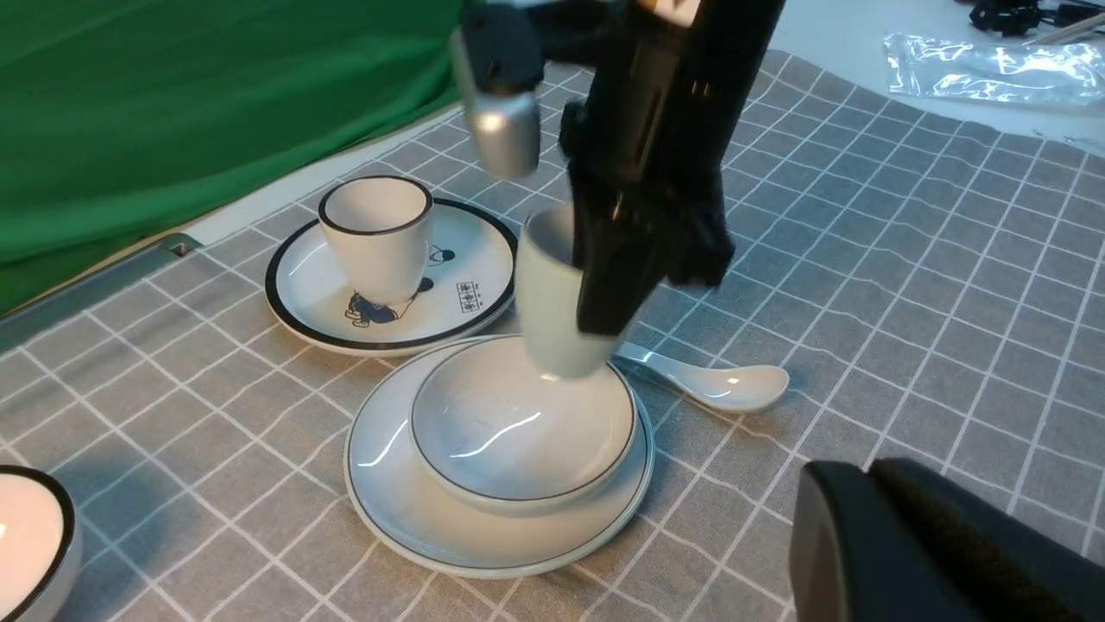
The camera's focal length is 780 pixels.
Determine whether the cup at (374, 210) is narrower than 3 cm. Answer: nope
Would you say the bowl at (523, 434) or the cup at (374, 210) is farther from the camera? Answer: the cup
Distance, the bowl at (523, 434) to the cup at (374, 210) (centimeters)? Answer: around 20.2 cm
